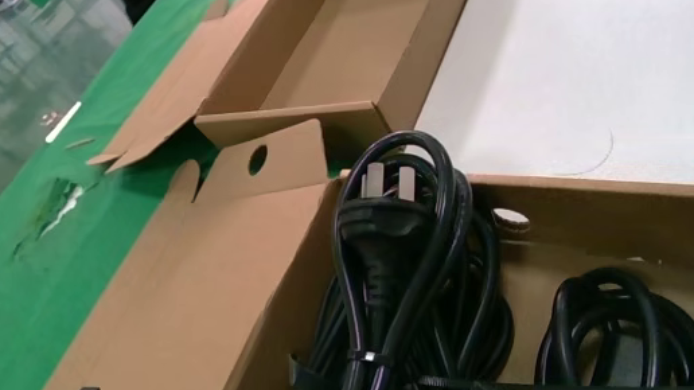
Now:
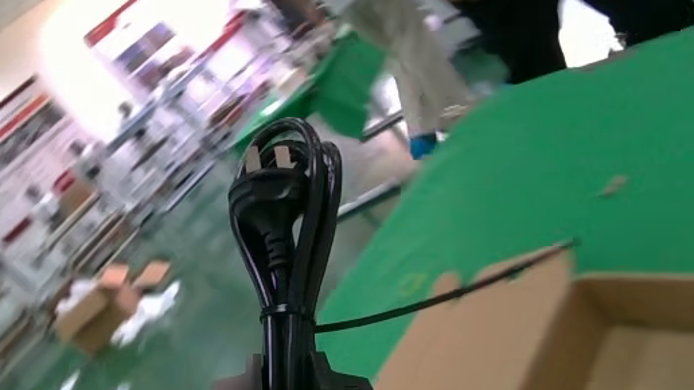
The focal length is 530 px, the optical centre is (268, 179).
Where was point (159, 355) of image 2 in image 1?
out of view
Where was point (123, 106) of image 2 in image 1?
out of view
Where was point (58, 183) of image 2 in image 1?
out of view
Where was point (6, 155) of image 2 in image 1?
out of view
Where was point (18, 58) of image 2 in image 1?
out of view
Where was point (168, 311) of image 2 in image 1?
out of view
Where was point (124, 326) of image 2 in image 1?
out of view
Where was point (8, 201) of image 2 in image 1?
out of view
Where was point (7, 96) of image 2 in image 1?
out of view
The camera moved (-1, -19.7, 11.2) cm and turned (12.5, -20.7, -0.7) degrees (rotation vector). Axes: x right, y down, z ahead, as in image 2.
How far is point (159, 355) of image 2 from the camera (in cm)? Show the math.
Same point in image 1: out of view, so can't triangulate
Estimated depth ≈ 341.3 cm
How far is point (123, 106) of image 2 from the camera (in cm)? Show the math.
Same point in image 1: out of view, so can't triangulate
Estimated depth ≈ 679.9 cm
